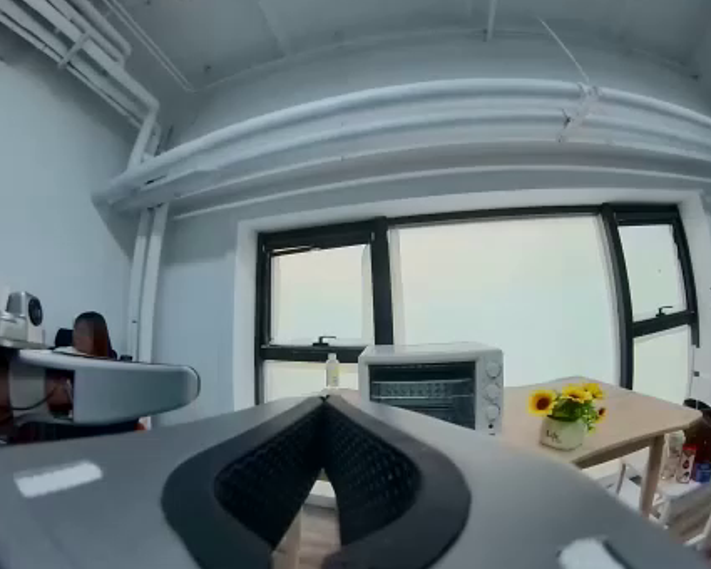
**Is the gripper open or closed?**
The gripper's fingers meet at the tips, so it looks closed.

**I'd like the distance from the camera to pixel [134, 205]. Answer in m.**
Roughly 1.40 m

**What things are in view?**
Gripper, toaster oven, bottle, potted sunflowers, wooden table, windows, pipes.

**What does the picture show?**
A gripper in the foreground faces a room with a white toaster oven, a wooden table with potted sunflowers, dark-framed windows and white pipes along the walls.

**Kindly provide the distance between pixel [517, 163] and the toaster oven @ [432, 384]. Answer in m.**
Roughly 1.36 m

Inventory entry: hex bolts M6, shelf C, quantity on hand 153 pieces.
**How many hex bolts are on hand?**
There are 153 pieces on hand.

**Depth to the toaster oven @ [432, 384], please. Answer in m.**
Roughly 0.72 m

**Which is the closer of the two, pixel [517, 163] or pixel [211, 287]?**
Pixel [517, 163]

